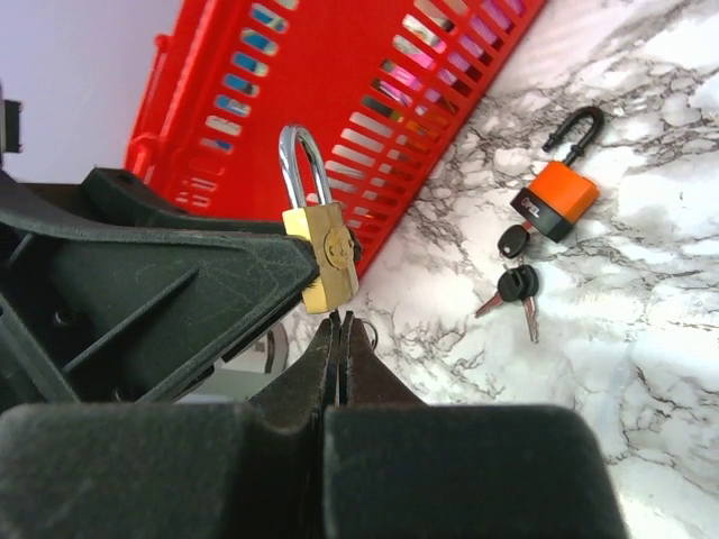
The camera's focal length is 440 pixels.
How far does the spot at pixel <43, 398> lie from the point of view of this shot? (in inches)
5.2in
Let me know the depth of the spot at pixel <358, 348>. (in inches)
4.5in
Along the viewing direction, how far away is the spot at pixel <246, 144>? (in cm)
33.0cm
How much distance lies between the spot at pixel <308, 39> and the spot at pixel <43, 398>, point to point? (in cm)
26.5cm
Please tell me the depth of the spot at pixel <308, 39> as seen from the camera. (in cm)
29.9cm
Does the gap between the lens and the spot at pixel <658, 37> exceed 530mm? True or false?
false
